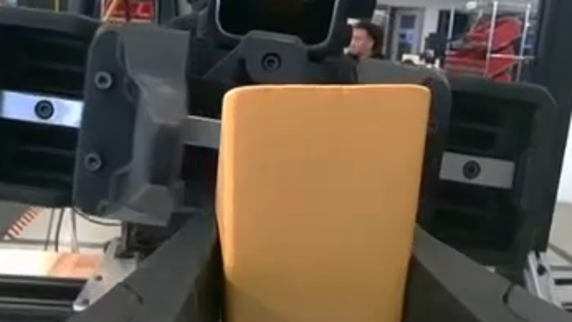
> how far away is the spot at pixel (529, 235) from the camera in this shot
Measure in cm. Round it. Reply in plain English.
The camera is 18 centimetres from the spot at pixel (529, 235).
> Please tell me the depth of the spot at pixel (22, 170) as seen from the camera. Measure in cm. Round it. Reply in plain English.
About 17 centimetres from the camera.
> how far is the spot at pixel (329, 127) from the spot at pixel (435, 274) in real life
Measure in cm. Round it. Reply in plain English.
Around 3 centimetres.
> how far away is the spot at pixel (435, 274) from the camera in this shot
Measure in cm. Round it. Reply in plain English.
8 centimetres.
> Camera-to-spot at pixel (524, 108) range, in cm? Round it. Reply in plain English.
18 centimetres or so.
